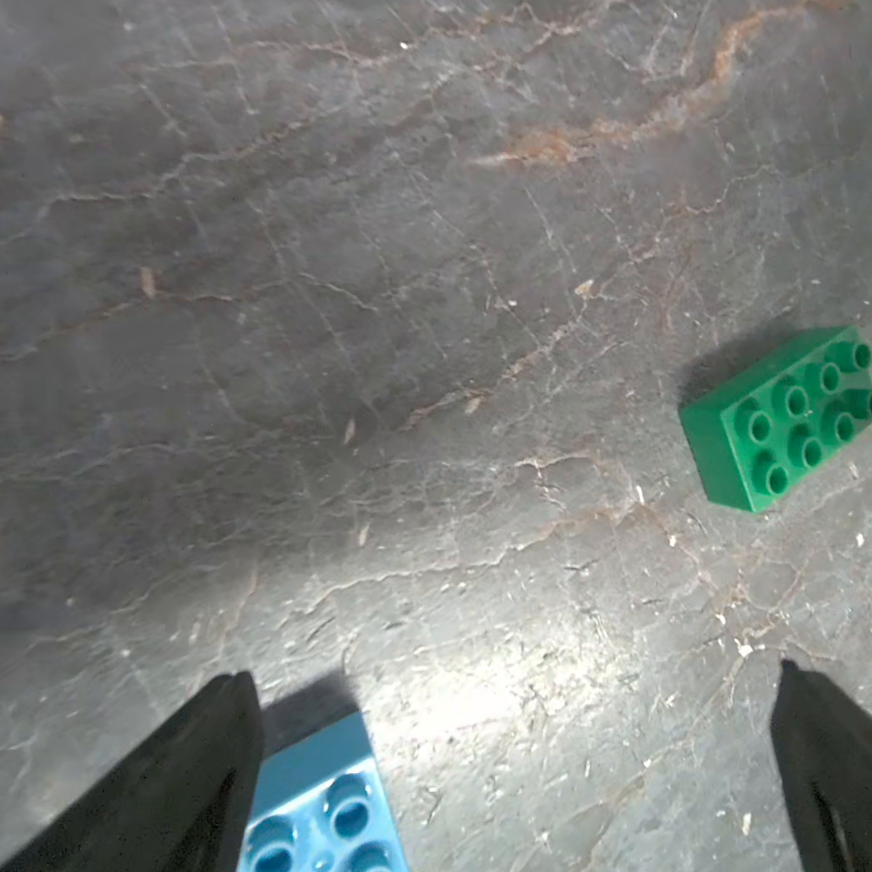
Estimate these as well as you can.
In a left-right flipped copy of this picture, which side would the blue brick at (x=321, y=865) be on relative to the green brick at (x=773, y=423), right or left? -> right
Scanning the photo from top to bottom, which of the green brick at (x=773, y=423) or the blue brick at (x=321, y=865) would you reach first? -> the green brick
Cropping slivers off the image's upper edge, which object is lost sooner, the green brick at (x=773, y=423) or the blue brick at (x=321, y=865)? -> the green brick
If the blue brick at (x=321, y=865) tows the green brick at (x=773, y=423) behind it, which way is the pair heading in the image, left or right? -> left
